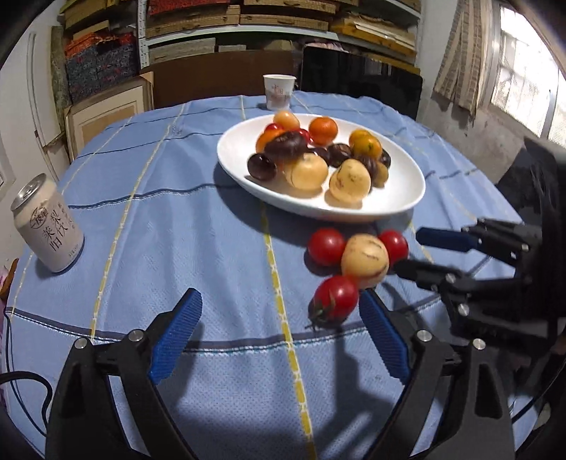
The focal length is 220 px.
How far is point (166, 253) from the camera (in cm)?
16.9
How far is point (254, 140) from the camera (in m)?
0.29
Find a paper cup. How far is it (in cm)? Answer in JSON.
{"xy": [279, 87], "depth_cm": 39.5}
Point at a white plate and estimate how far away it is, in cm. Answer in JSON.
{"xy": [403, 190], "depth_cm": 22.7}
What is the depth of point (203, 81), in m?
0.96
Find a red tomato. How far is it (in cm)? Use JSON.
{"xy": [327, 243], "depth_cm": 15.7}
